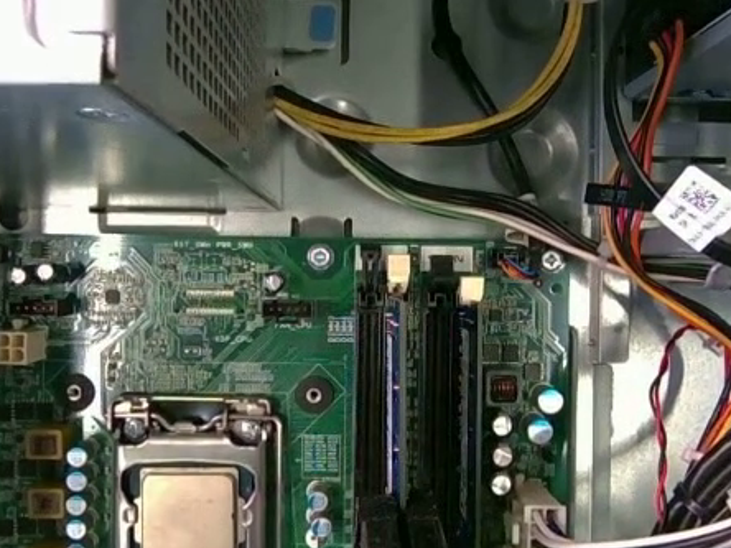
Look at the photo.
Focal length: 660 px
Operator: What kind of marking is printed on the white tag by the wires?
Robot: a square black-and-white code with small text
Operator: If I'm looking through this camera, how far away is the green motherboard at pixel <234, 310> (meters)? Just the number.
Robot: 0.203
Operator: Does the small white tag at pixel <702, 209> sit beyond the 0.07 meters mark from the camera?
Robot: yes
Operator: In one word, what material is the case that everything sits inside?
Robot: metal
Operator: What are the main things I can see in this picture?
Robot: circuit board, processor, memory sticks, cables, metal casing
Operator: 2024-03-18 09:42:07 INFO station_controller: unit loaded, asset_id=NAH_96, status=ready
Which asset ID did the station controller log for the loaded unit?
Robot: NAH_96
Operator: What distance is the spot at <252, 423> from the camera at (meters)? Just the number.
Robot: 0.202
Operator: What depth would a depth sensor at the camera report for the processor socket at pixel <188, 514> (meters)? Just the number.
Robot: 0.198
